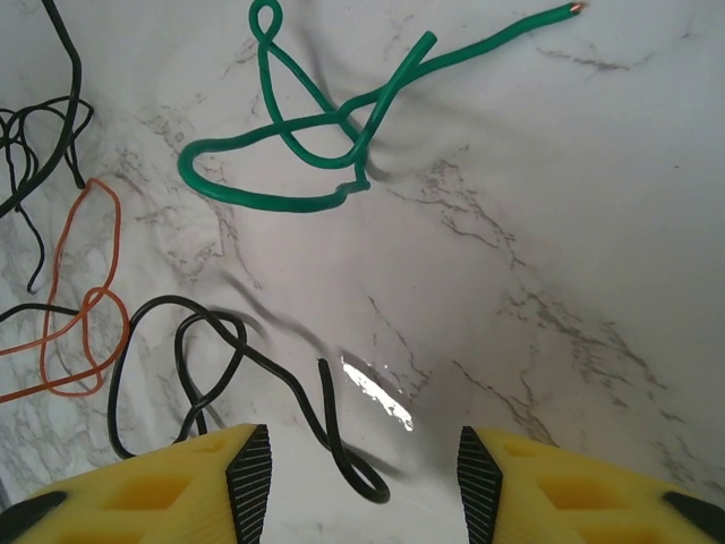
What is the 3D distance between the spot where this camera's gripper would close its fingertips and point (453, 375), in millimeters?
27

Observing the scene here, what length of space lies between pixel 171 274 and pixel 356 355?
89mm

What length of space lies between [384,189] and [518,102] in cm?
3.8

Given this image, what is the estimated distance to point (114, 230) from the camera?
193mm

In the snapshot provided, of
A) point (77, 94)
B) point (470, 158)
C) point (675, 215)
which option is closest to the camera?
point (675, 215)

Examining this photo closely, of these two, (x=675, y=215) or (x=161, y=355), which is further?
(x=161, y=355)

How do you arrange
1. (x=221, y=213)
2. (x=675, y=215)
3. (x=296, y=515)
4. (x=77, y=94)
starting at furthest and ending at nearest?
(x=77, y=94) → (x=221, y=213) → (x=296, y=515) → (x=675, y=215)

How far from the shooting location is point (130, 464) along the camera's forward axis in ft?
0.238

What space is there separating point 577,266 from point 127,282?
6.79 inches

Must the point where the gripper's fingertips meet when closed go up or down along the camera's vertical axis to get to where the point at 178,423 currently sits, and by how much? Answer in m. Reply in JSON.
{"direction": "down", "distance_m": 0.019}

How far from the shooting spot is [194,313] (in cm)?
15.9

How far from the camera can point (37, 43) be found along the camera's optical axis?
244 mm

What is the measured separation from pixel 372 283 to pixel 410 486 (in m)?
0.052

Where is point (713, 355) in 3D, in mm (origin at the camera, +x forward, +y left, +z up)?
(78, -61, -14)

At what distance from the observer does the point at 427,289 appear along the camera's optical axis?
10.9 centimetres

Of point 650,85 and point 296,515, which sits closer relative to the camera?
point 650,85

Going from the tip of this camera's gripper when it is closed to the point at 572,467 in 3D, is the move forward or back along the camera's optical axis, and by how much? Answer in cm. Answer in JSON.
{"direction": "back", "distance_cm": 2.2}

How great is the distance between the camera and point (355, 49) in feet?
0.402

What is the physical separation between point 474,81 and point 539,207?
3.4 centimetres

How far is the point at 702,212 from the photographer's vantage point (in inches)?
3.10

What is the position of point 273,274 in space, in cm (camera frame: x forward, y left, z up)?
(13.9, 2.8, 0.0)

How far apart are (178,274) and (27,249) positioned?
0.143 meters

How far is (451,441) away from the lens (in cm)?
10.5

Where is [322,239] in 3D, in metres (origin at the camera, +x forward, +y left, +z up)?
(0.128, 0.012, 0.010)

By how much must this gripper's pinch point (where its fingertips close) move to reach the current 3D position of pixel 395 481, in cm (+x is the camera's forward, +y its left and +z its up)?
(2.0, -0.8, -1.7)

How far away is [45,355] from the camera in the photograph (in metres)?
0.231
